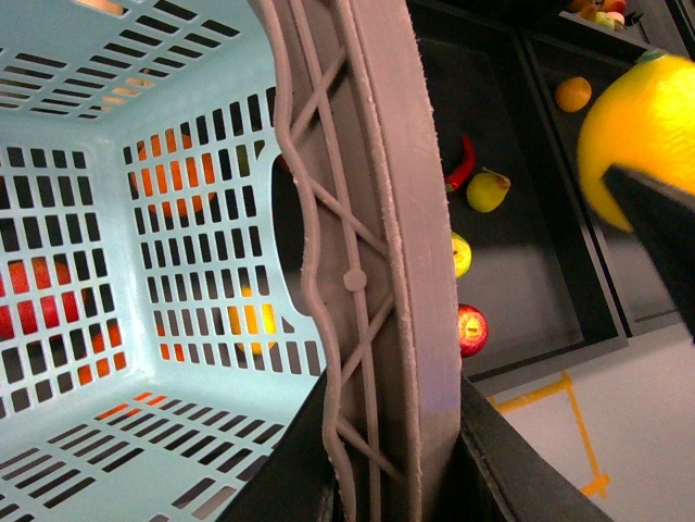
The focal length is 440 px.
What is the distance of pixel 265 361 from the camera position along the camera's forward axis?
11.57 inches

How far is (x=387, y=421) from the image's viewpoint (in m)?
0.068

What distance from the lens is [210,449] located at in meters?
0.260

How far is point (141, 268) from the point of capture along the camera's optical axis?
33.6 centimetres

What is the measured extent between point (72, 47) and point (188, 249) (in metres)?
0.150

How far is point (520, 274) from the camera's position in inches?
32.47

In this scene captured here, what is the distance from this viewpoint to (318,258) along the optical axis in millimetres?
72

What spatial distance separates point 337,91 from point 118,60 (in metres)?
0.225

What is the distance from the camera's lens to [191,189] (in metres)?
0.294

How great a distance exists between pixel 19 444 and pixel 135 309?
11.0 centimetres

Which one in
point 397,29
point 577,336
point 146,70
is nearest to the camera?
point 397,29

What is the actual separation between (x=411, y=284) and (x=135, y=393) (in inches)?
13.05

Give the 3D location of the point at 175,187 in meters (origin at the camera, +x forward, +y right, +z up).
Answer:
(0.306, -0.121, 0.055)

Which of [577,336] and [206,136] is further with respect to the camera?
[577,336]

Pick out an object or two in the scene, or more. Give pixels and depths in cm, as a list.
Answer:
- grey basket handle (380, 273): 6.9 cm

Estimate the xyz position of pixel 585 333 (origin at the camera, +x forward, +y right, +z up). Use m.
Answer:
(0.862, 0.480, -0.136)

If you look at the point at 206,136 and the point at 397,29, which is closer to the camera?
the point at 397,29

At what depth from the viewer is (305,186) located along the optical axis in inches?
2.74
